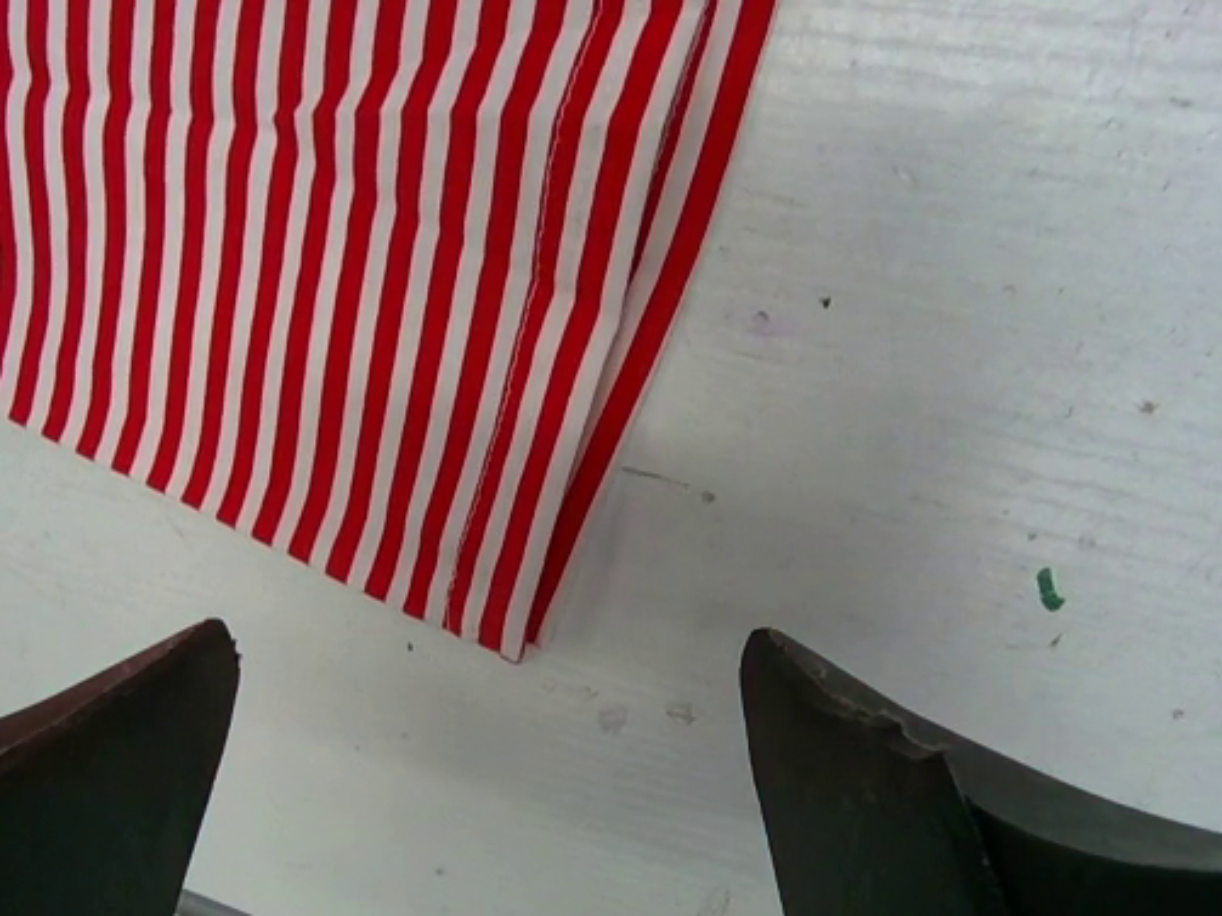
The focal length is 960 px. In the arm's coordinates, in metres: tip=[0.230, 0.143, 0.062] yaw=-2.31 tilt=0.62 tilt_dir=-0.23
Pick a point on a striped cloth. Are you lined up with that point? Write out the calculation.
Striped cloth: at (317, 239)
Where the gripper would land if lowered vertically: (574, 550)
Gap right in the picture ≈ -0.054 m
Gap up in the picture ≈ 0.059 m
Picture right, in the arm's axes = (cos(yaw), sin(yaw)) = (cos(-2.31), sin(-2.31)) = (-0.674, -0.739)
Picture up, in the arm's axes = (-sin(yaw), cos(yaw)) = (0.739, -0.674)
Move = gap right × picture right + gap up × picture up = -0.054 × (-0.674, -0.739) + 0.059 × (0.739, -0.674) = (0.080, 0.000) m
Target = tip + move = (0.230, 0.143) + (0.080, 0.000) = (0.310, 0.143) m
Length of the move = √(0.080² + 0.000²) = 0.080 m
Lined up (within 0.02 m)? 0.080 ≥ 0.02, so no
